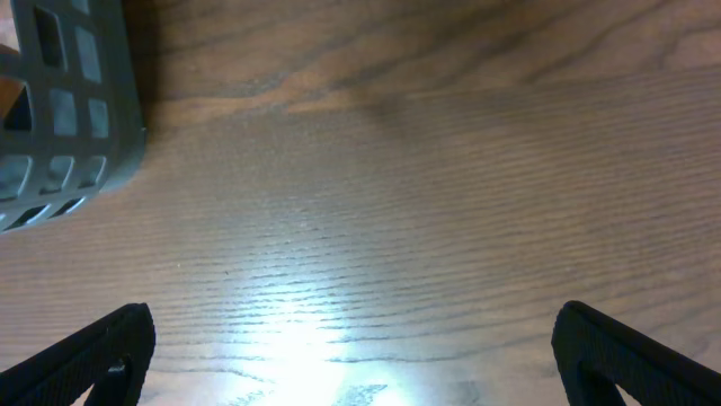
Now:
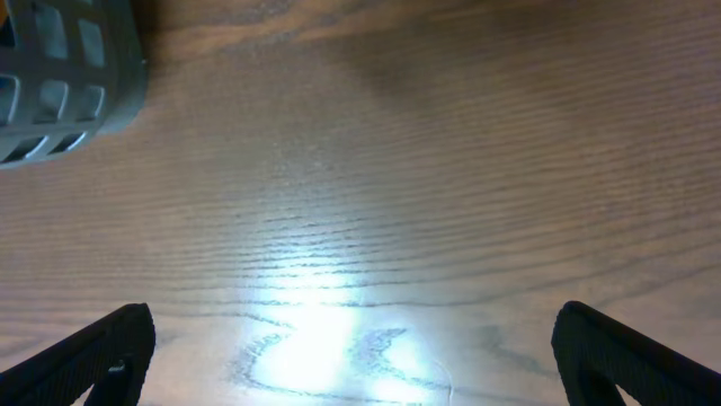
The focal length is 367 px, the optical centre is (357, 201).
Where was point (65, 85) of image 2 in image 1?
[72, 158]
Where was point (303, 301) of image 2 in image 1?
[287, 357]
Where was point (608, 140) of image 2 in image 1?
[569, 206]
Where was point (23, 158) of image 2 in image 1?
[24, 224]
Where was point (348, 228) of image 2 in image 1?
[331, 285]
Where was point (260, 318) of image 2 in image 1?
[244, 374]
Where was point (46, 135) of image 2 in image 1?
[49, 203]
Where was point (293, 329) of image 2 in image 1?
[276, 385]
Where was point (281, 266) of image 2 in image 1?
[266, 322]
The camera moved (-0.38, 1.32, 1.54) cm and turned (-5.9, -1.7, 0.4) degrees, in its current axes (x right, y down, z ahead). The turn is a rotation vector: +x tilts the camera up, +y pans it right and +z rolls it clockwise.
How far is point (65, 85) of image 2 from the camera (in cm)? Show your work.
In image 1: (72, 158)
Lens distortion: small
Corrected for the turn = (72, 158) rotated by (5.9, 1.7, -0.4) degrees = (84, 122)
Parallax in y = 122 − 85 = 37 px
Pixels from centre = 122 − 201 = -79 px
Depth = (focal length × move down − pixels from centre × move ahead) ÷ parallax = (367 × 1.32 − (-79) × 1.54) ÷ 37 = (484.44 − (-121.66)) ÷ 37 = 606.1 ÷ 37 = 16.4 cm
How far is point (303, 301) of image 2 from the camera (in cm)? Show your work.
In image 1: (287, 357)
Lens distortion: small
Corrected for the turn = (287, 357) rotated by (5.9, 1.7, -0.4) degrees = (302, 314)
Parallax in y = 314 − 301 = 13 px
Pixels from centre = 314 − 201 = 113 px
Depth = (focal length × move down − pixels from centre × move ahead) ÷ parallax = (367 × 1.32 − 113 × 1.54) ÷ 13 = (484.44 − 174.02) ÷ 13 = 310.42 ÷ 13 = 23.9 cm
